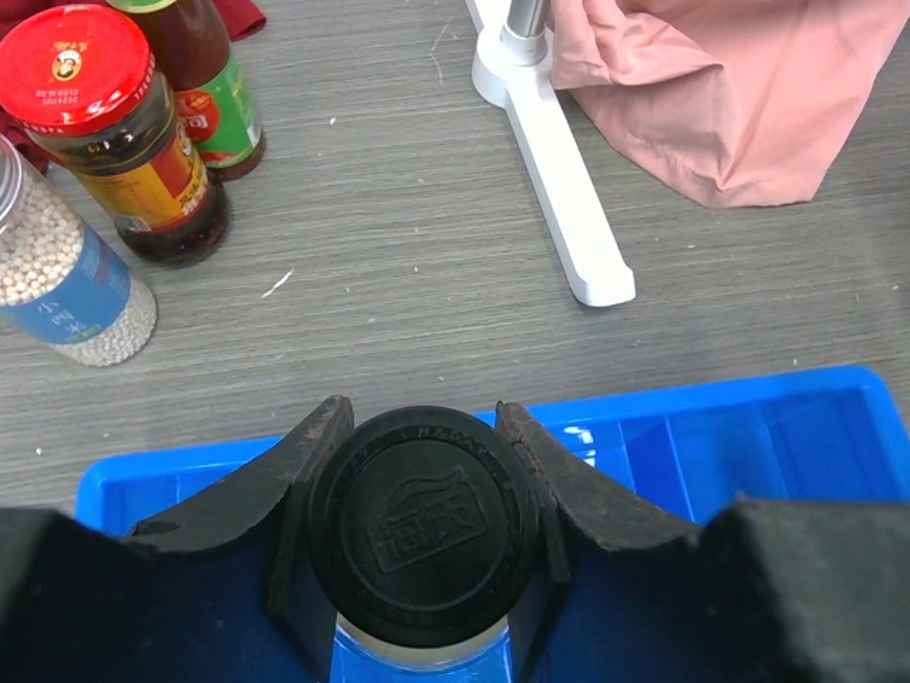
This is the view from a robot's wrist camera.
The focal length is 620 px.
If the hand keeps moving straight where it points, how far until the fingertips are level with the red-capped jar near (x=81, y=88)? I need it in centimetres. Round it.
16 cm
The cloth near (x=721, y=86) — depth? I need it in centimetres. Round it.
34 cm
Should the TCP slide left or right to align with the cloth near (x=721, y=86)?
right
To center the gripper on the red-capped jar near (x=81, y=88), go left or right?
left
Along the gripper's pointing direction, would the bottle near (x=215, y=77) lie beyond a 30 cm advance? (Y/N)
N
Compared with the jaws, is the bottle near (x=215, y=77) on the left or the right?
left
